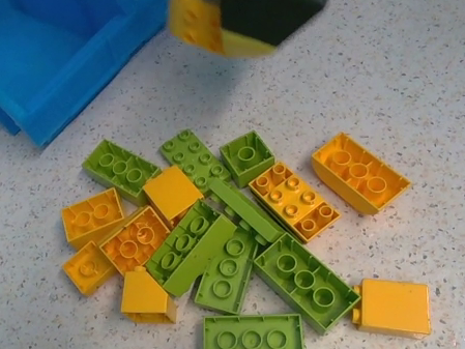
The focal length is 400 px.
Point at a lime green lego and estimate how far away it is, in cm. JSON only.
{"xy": [236, 341], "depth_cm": 26.2}
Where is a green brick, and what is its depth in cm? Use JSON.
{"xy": [110, 165], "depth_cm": 33.5}
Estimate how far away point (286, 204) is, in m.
0.289
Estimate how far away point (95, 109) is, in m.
0.397
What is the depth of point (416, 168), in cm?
30.0
